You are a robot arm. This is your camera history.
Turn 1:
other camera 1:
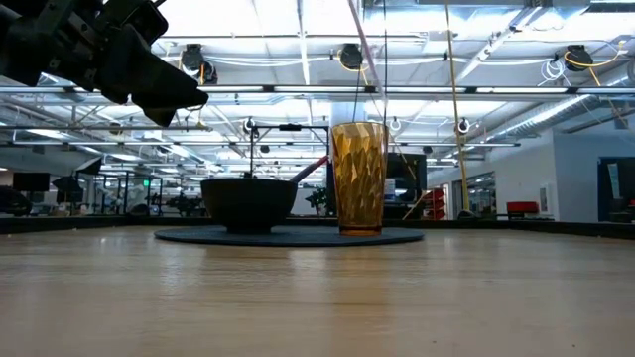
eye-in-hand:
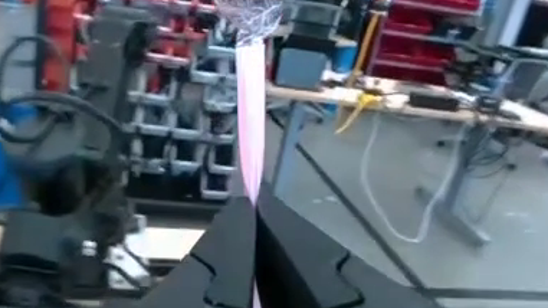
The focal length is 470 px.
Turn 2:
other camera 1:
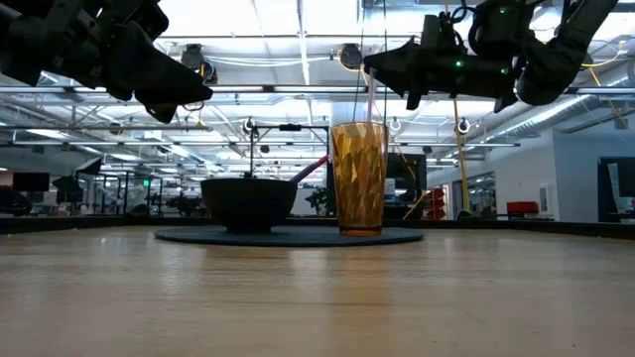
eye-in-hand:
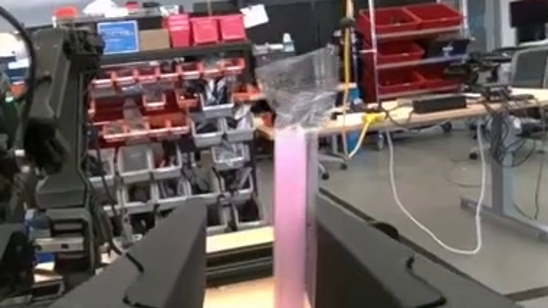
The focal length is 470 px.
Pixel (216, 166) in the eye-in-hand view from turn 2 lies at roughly 2.22 metres from the camera.
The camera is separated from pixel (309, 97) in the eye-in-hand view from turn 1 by 2.24 metres.
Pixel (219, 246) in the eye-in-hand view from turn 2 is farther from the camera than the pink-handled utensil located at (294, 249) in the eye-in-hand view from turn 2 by 0.61 metres.
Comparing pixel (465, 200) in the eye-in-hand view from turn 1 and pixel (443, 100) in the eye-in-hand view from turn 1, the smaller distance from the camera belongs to pixel (443, 100) in the eye-in-hand view from turn 1.
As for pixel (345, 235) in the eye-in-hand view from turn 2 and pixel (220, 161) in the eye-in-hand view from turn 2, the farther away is pixel (220, 161) in the eye-in-hand view from turn 2.
